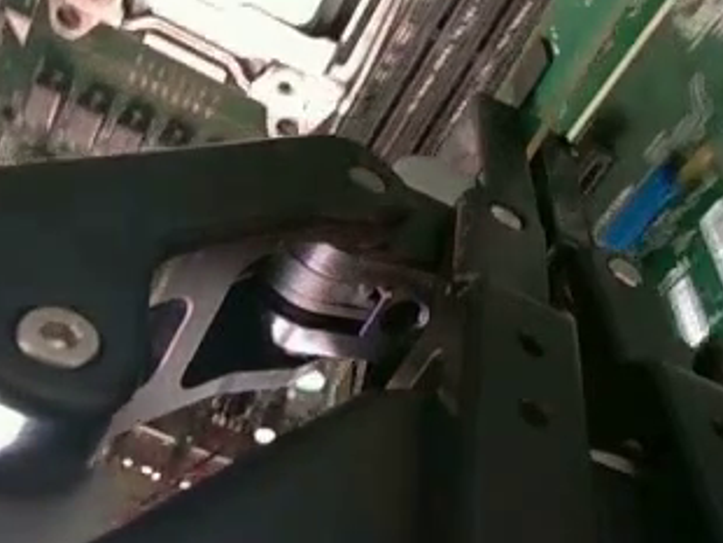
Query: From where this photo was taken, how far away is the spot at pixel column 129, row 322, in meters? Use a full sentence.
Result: The spot at pixel column 129, row 322 lies at roughly 0.081 m from the camera.
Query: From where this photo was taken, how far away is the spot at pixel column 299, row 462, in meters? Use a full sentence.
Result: The spot at pixel column 299, row 462 lies at roughly 0.080 m from the camera.
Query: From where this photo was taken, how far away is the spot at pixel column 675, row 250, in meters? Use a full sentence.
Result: The spot at pixel column 675, row 250 lies at roughly 0.202 m from the camera.
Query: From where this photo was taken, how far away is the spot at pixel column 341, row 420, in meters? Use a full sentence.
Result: The spot at pixel column 341, row 420 lies at roughly 0.087 m from the camera.
